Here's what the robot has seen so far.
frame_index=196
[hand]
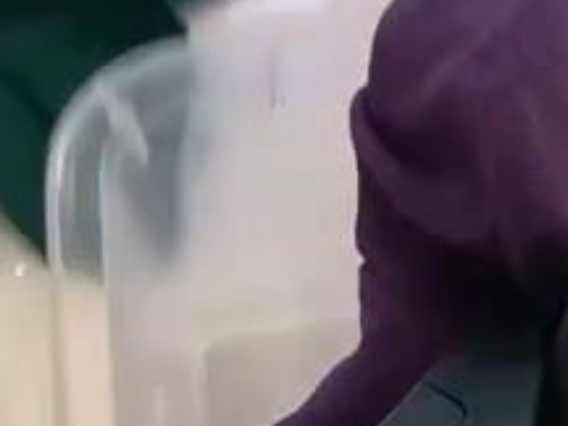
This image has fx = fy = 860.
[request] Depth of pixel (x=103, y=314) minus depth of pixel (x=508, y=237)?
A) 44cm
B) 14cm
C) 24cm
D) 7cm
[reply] C
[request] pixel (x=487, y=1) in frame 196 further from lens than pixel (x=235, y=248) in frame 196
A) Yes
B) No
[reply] B
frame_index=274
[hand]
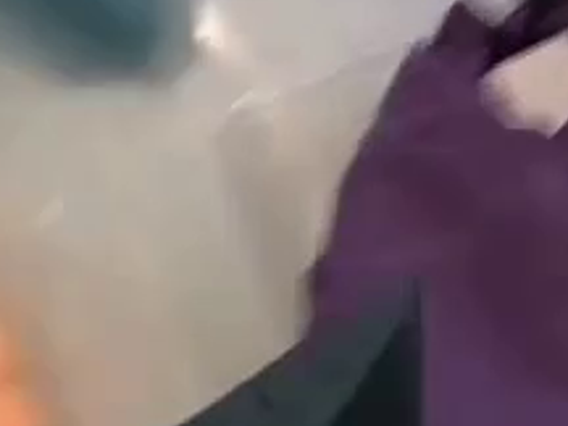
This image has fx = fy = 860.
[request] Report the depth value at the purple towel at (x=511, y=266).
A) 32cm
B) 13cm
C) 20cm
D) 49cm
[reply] C
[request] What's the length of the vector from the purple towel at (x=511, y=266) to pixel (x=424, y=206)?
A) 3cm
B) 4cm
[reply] A
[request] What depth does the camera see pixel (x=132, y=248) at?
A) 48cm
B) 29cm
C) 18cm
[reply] B
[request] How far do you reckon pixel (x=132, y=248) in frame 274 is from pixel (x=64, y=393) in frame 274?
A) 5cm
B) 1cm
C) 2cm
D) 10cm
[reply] A
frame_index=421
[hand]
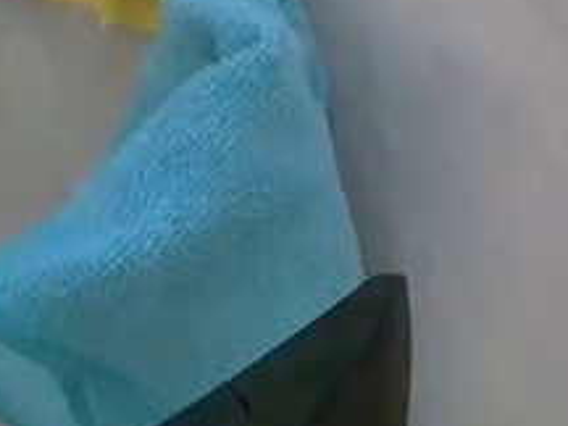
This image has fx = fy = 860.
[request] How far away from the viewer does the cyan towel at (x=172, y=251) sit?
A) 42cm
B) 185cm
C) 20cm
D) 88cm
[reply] C
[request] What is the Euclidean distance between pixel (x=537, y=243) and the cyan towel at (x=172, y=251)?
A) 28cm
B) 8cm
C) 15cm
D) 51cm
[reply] B
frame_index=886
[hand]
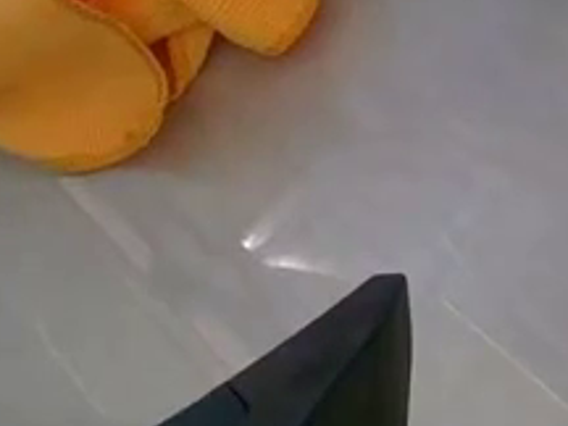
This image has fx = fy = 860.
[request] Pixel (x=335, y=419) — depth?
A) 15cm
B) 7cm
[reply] B
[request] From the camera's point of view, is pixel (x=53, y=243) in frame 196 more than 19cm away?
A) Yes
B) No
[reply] A
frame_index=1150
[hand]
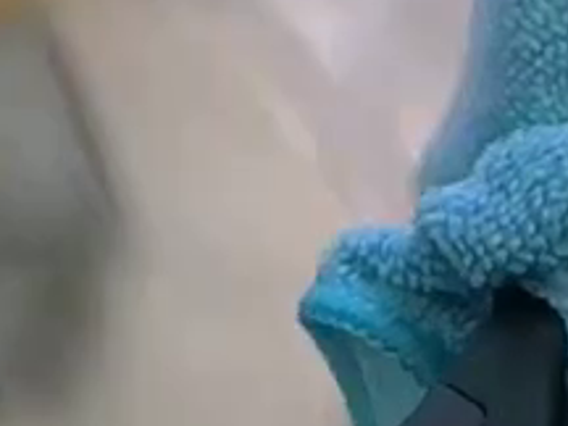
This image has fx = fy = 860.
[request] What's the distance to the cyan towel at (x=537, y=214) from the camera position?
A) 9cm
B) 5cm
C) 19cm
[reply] A
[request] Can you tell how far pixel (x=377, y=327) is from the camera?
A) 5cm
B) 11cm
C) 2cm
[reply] B
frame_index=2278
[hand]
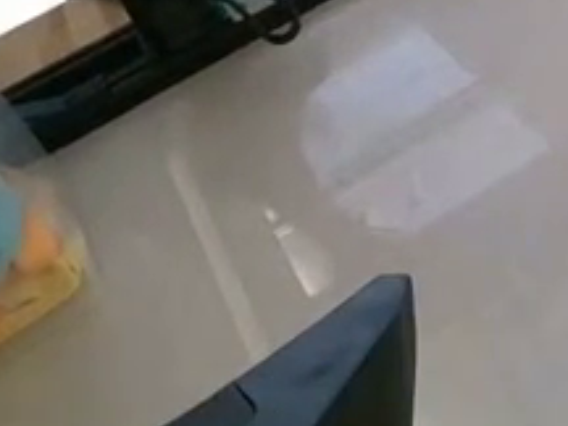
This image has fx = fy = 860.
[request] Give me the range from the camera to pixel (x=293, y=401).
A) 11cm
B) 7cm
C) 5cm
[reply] B
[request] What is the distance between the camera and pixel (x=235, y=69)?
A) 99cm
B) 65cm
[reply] B
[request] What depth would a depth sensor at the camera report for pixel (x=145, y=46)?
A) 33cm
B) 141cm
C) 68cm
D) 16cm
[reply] C
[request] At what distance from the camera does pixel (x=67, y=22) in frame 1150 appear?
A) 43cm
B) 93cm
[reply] A
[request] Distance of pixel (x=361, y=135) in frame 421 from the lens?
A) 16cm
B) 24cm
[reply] B
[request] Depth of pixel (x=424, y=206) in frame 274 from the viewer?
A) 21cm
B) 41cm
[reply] A
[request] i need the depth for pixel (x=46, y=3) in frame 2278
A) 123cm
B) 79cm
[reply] B
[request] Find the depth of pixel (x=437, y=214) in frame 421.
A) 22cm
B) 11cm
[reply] A
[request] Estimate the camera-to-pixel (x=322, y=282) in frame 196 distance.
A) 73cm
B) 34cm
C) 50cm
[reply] B
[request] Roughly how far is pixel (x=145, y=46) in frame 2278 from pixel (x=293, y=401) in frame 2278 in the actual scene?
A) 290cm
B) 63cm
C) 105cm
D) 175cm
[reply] B
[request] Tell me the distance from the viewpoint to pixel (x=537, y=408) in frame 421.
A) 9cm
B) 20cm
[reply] B
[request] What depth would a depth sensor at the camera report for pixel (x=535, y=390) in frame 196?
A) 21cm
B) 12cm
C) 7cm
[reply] C
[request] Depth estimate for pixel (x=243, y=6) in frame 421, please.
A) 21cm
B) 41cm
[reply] A
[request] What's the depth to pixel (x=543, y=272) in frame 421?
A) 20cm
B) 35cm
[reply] A
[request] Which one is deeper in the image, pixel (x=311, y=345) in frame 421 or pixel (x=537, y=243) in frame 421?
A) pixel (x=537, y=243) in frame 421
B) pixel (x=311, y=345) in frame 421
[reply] A
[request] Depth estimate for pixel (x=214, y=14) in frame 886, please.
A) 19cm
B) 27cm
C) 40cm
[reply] B
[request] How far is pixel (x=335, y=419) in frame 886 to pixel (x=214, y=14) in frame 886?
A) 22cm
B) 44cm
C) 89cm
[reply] A
